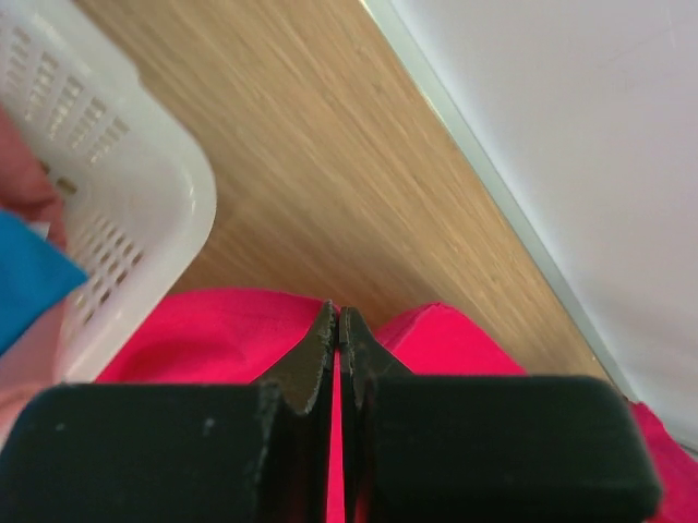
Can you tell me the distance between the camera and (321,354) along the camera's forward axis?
10.0cm

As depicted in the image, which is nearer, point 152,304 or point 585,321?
point 152,304

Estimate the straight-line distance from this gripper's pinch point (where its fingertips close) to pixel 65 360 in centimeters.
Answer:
11.0

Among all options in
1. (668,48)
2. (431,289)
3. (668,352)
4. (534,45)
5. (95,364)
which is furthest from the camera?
(668,352)

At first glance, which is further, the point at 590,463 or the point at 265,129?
the point at 265,129

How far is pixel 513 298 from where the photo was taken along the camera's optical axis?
0.48 meters

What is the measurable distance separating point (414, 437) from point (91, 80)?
181 millimetres

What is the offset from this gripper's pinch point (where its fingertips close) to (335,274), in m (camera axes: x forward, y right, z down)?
(0.198, -0.009, -0.010)

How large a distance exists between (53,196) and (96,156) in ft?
0.14

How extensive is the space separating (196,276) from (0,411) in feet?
0.47

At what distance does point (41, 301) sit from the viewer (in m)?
0.18

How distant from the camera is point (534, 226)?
475 millimetres

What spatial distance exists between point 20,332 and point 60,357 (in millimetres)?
25

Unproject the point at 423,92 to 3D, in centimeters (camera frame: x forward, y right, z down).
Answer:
(36.6, 6.3, -14.8)

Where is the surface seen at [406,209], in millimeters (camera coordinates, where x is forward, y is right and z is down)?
(375, 49, -47)

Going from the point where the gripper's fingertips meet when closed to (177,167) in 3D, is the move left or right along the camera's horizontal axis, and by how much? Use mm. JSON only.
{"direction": "left", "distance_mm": 68}

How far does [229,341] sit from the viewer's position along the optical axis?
0.29 m

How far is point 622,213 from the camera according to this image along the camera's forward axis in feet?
1.25

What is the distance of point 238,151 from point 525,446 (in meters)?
0.29

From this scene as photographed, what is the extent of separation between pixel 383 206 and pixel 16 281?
0.836 ft

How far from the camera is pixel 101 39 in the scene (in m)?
0.16

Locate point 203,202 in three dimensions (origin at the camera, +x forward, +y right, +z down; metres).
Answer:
(0.182, -0.062, -0.026)

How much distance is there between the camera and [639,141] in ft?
1.01

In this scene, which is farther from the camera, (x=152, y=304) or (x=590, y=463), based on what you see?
(x=152, y=304)

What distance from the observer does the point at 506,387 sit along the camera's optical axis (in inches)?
1.35

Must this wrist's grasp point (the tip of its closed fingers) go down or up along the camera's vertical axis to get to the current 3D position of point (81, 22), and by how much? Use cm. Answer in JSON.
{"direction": "up", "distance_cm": 10.5}

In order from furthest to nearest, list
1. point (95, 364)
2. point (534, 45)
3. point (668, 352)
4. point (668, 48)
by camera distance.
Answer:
point (668, 352), point (534, 45), point (668, 48), point (95, 364)
